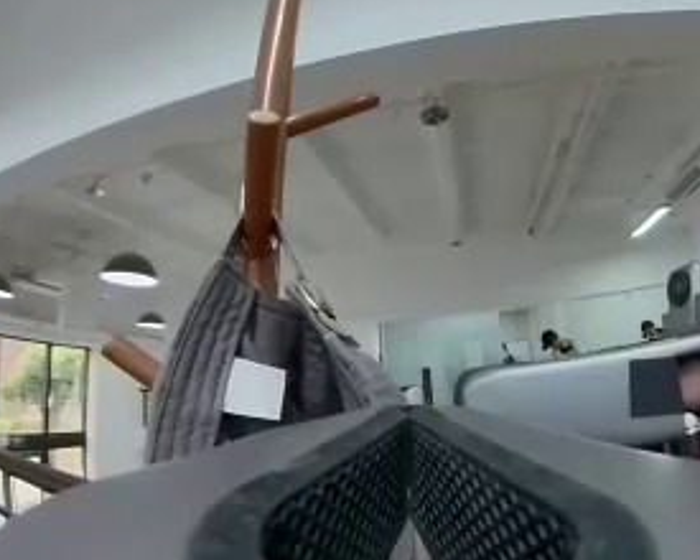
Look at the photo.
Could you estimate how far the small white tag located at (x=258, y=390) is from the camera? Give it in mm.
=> I'd say 203 millimetres.
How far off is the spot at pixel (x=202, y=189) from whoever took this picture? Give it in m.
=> 4.618 metres or so.
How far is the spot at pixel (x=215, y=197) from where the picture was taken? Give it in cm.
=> Somewhere near 484.3 centimetres.
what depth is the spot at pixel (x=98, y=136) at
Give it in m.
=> The camera is 1.264 metres from the spot at pixel (x=98, y=136).
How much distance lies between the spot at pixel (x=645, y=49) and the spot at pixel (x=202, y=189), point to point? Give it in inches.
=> Close to 185.2 inches.
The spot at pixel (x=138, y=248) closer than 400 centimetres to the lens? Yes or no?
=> No.
